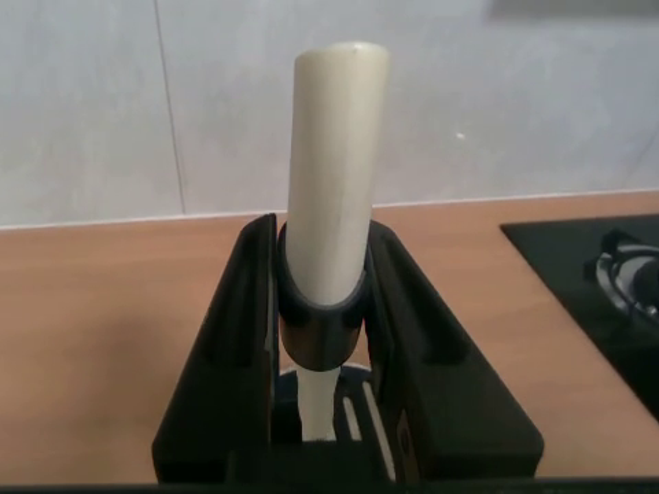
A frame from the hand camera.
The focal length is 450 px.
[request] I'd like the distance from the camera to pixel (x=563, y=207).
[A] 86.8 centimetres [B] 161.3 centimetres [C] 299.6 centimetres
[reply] A
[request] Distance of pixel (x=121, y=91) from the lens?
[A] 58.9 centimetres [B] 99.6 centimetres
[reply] A
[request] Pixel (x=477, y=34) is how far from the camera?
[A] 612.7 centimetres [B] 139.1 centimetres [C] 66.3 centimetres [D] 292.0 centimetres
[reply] C
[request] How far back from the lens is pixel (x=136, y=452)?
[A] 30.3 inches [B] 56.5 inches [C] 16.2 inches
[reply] C
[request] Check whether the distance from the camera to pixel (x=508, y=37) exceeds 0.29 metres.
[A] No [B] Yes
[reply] B
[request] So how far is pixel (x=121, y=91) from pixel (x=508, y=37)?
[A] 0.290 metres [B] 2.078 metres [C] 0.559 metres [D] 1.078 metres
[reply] C
